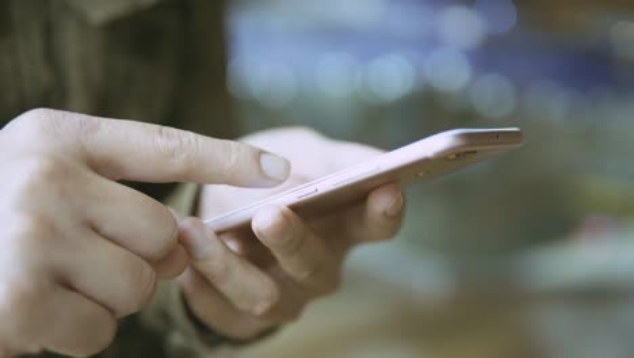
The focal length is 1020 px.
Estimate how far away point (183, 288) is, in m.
0.55
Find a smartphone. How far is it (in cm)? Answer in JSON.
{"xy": [381, 174], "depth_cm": 41.7}
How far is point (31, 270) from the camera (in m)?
0.38
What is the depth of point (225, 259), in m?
0.47
